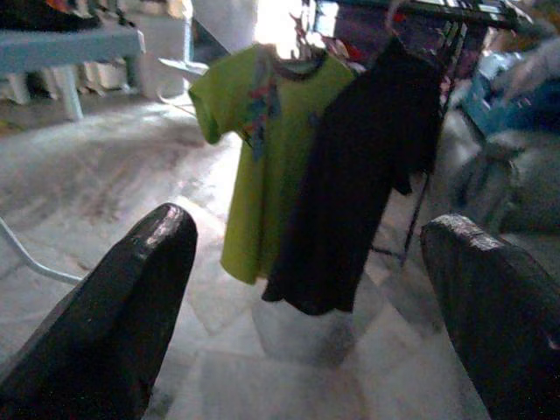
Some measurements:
distance camera to the shirts at (x=262, y=141): 71.4 centimeters.
depth at the surface at (x=352, y=269): 86.1 centimeters.
lens-to-surface at (x=301, y=84) distance: 67.0 centimeters.
nearer the camera, the surface at (x=191, y=397) or the surface at (x=492, y=99): The surface at (x=191, y=397).
the surface at (x=421, y=367)-the surface at (x=119, y=252) closer to camera: The surface at (x=119, y=252).
the surface at (x=485, y=73) distance from lens: 113.1 centimeters.
the surface at (x=301, y=84) / the shirts at (x=262, y=141) distance: 13.3 centimeters.
